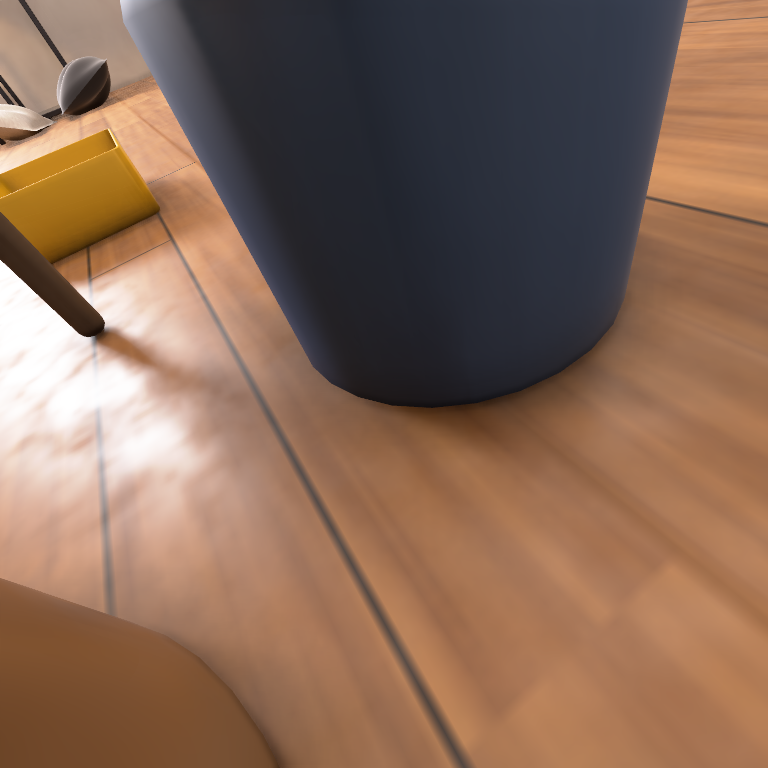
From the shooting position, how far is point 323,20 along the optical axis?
129mm

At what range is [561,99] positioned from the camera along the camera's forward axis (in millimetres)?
152

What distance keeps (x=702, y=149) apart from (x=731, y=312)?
0.25m

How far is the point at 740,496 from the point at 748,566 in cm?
3.3

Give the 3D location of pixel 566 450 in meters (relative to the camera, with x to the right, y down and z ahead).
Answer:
(0.103, 0.038, 0.228)

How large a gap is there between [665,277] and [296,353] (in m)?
0.29

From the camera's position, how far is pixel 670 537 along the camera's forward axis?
0.19 metres

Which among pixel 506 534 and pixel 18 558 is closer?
pixel 506 534

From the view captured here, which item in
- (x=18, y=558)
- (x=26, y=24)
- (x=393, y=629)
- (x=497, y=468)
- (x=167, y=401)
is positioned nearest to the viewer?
(x=393, y=629)

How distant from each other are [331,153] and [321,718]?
238 mm

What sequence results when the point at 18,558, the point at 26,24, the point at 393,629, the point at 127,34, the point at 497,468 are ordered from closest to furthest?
the point at 393,629 < the point at 497,468 < the point at 18,558 < the point at 26,24 < the point at 127,34

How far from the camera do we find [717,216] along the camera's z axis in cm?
32.9

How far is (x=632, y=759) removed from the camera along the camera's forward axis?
0.14m

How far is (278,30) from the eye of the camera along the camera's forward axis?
0.440ft

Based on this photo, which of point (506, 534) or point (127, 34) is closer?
point (506, 534)

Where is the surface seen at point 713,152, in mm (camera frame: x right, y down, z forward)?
(322, -226, 394)

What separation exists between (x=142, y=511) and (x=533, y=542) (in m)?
0.25

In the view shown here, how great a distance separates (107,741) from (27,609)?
55 millimetres

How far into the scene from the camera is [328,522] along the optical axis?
23.6 cm

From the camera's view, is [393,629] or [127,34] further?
[127,34]

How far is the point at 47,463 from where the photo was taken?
1.108 ft

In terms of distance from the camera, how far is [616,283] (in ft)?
0.82

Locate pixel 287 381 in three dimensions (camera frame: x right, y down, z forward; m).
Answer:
(-0.079, -0.002, 0.329)
